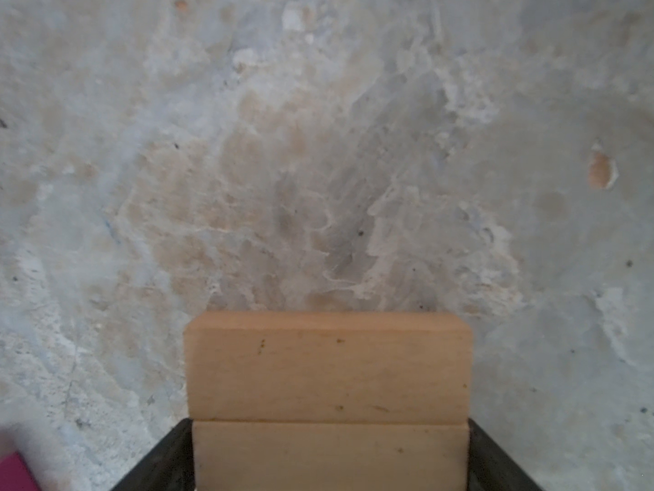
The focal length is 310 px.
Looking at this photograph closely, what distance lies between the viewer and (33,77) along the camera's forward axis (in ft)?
0.29

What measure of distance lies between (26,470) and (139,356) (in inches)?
2.16

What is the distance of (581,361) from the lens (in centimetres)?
9.2

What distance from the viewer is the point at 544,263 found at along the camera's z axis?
9.0 cm

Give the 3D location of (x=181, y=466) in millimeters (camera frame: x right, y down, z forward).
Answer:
(-39, 55, 79)

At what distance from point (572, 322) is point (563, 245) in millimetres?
22

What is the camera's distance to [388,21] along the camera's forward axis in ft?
0.28

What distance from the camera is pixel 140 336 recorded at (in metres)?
0.09

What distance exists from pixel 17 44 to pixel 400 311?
5.10 inches

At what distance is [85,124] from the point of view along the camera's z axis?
0.292 feet

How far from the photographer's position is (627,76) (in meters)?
0.09

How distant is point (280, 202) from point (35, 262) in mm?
77

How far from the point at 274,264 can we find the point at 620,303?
0.338 ft

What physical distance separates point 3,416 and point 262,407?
0.09 meters

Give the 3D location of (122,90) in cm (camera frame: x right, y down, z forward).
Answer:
(-5.8, -4.1, 8.8)

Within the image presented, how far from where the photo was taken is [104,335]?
9.4 centimetres

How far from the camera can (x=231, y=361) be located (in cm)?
7.9

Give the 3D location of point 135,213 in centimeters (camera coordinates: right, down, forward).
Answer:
(-5.7, -0.9, 9.1)
